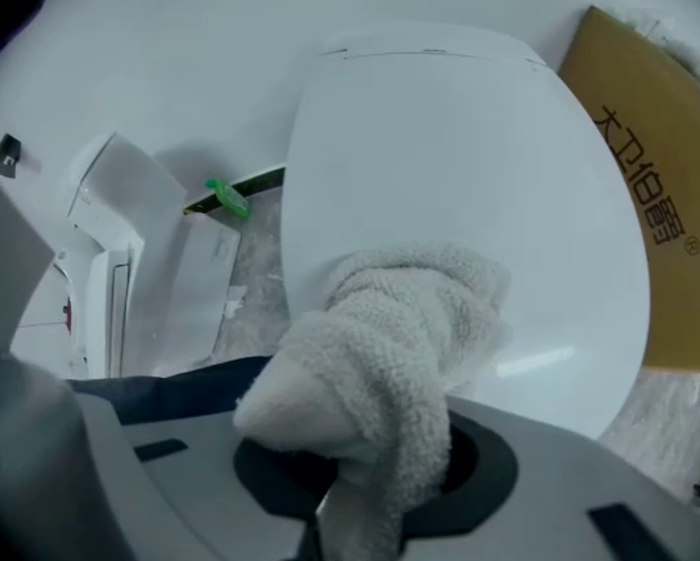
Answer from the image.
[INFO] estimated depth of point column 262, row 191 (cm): 81.7
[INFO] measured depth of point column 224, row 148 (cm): 59.3
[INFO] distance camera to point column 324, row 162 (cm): 16.9
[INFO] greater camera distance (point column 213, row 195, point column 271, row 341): point column 213, row 195
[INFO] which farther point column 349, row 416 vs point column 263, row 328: point column 263, row 328
